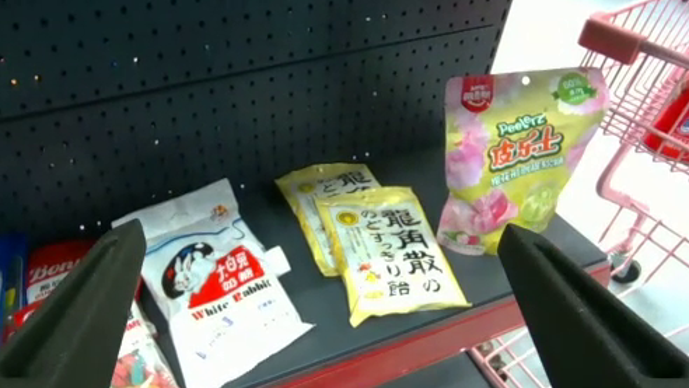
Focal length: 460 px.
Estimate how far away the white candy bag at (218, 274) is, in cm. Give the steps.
Real size ≈ 12.5 cm
Endpoints: (160, 309), (263, 249)
Size in the image = √((263 − 160)² + (309 − 249)²) = 119 px
Distance from the camera = focal length × real size ÷ size in the image = 460 × 12.5 ÷ 119 = 48.3 cm
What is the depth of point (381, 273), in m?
0.497
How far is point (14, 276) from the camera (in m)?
0.512
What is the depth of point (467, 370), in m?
0.892
